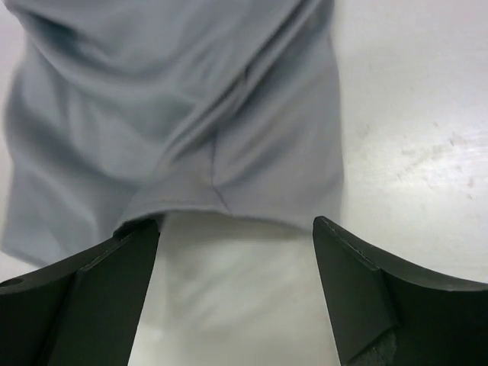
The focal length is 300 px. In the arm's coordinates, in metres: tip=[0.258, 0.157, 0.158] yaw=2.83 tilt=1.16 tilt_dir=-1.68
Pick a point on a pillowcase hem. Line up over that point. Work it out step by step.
Pillowcase hem: pixel (221, 153)
Where the gripper would land: (302, 238)
Gap right in the picture ~ -0.053 m
Gap up in the picture ~ 0.069 m
Picture right, in the arm's axes = (cos(yaw), sin(yaw)) = (cos(2.83), sin(2.83)) = (-0.952, 0.307)
Picture up, in the arm's axes = (-sin(yaw), cos(yaw)) = (-0.307, -0.952)
Move = gap right * picture right + gap up * picture up = -0.053 * (-0.952, 0.307) + 0.069 * (-0.307, -0.952) = (0.029, -0.082) m
Goal = tip + move = (0.258, 0.157) + (0.029, -0.082) = (0.287, 0.075) m
Distance to move = sqrt(0.029**2 + (-0.082)**2) = 0.087 m
Lined up already (within 0.02 m)? 0.087 >= 0.02, so no
